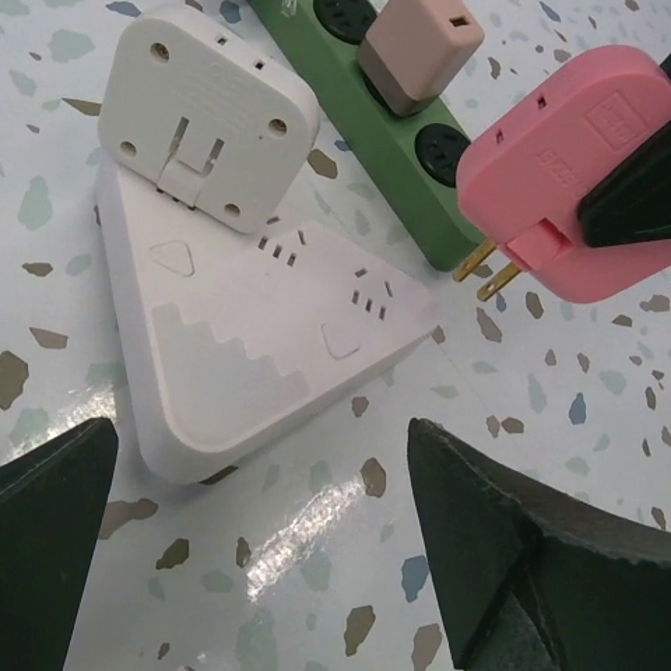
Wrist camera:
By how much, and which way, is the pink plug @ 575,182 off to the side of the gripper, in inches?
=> right 3.3 inches
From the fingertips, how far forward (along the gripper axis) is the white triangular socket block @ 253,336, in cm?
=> 4.2 centimeters
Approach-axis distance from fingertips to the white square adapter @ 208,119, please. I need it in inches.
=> 3.2 inches
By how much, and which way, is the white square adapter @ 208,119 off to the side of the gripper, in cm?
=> left 1.6 centimeters
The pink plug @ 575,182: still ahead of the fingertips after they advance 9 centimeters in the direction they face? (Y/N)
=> N
